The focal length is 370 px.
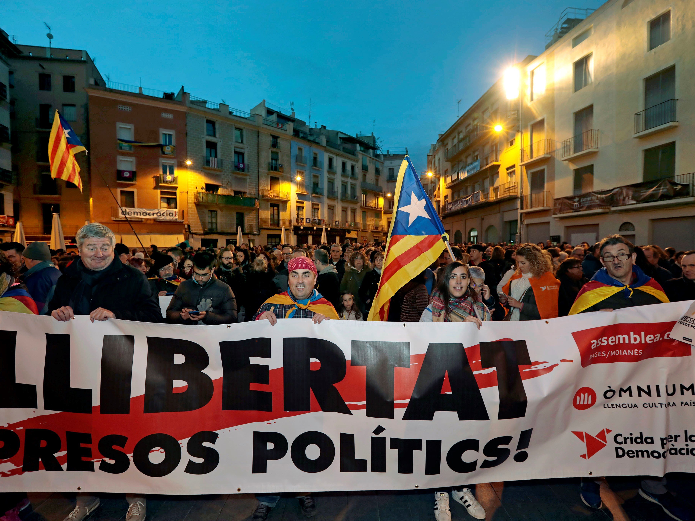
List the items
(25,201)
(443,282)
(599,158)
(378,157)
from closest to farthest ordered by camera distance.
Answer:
(443,282) < (599,158) < (25,201) < (378,157)

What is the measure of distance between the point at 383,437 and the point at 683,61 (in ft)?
61.8

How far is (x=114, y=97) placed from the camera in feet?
86.1

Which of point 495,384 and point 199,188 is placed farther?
point 199,188

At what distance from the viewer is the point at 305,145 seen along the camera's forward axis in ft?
124

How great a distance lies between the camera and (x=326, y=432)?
2.47m

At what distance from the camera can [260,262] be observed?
19.2ft

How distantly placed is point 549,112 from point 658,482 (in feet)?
75.3

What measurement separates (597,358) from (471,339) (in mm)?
888

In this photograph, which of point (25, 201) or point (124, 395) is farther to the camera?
point (25, 201)

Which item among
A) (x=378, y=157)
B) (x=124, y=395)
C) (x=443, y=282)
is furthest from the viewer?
(x=378, y=157)

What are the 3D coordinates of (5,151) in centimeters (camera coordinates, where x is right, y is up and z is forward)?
(-2098, 668, 2251)

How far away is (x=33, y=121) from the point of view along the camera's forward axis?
25.9 metres

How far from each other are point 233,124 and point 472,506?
34.0 metres

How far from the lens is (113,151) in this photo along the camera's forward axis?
26.5m

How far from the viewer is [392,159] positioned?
5396 centimetres

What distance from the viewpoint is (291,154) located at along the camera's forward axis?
36.4 m

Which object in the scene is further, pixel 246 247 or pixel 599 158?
pixel 599 158

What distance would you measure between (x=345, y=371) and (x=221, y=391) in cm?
85

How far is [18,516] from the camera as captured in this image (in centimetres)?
250

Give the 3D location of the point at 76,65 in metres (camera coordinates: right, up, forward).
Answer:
(-19.39, 13.98, 26.30)

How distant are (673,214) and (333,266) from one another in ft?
51.0

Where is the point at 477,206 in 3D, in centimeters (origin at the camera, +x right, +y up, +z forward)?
(1015, 420, 2899)
